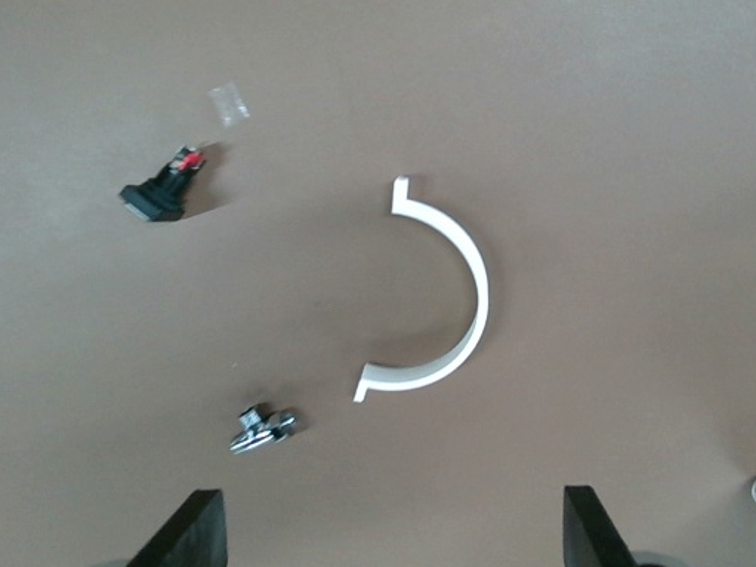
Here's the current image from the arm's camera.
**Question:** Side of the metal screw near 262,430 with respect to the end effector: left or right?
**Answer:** left

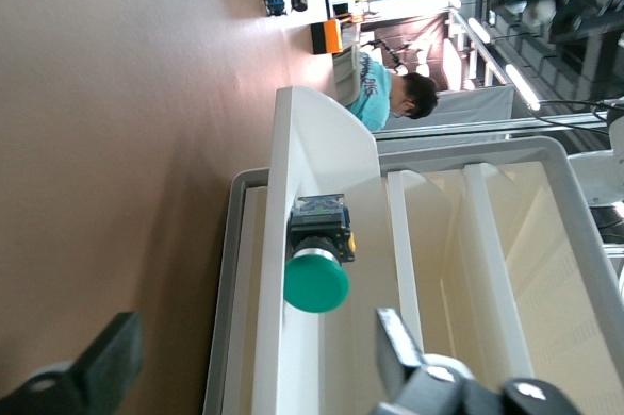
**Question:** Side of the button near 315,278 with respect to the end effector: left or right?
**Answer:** right

